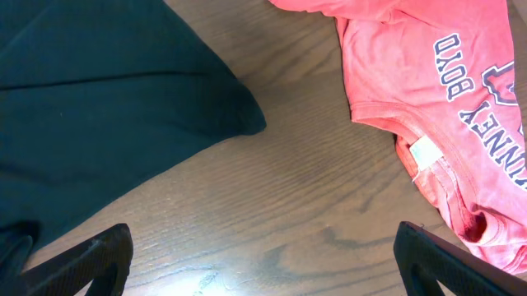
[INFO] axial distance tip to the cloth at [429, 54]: 298 mm.
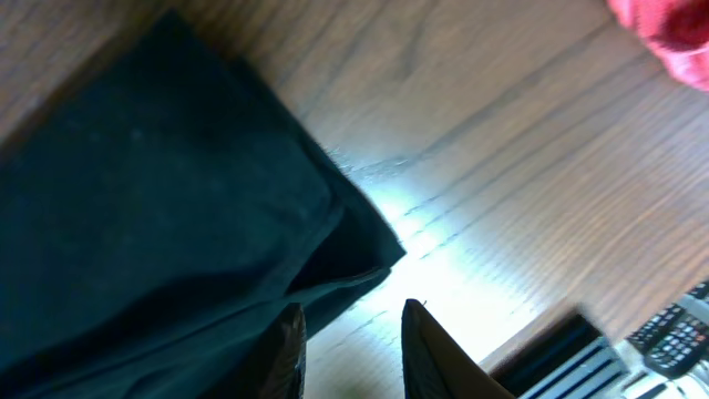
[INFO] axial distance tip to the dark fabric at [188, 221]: 68 mm.
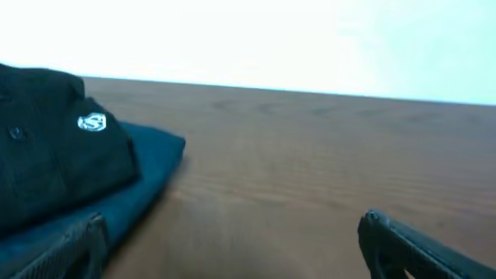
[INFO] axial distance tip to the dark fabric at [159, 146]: 192 mm.
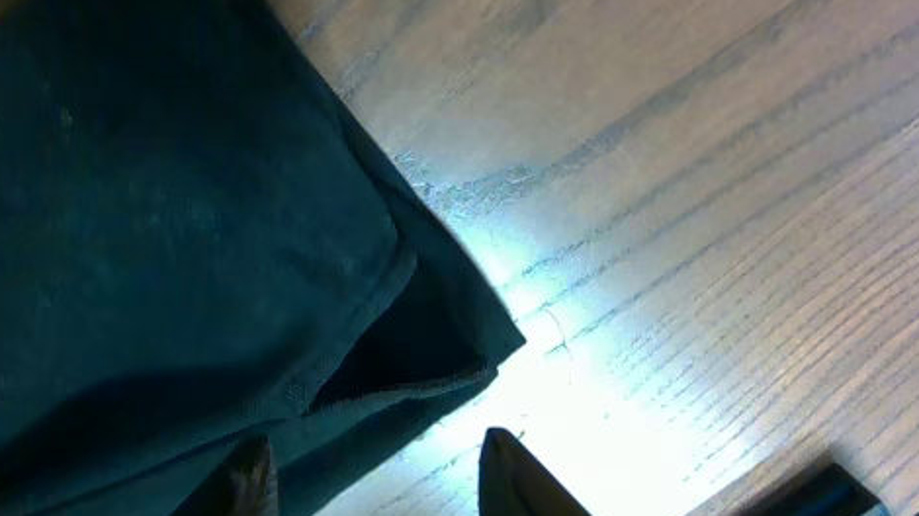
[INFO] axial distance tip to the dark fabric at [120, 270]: 70 mm.
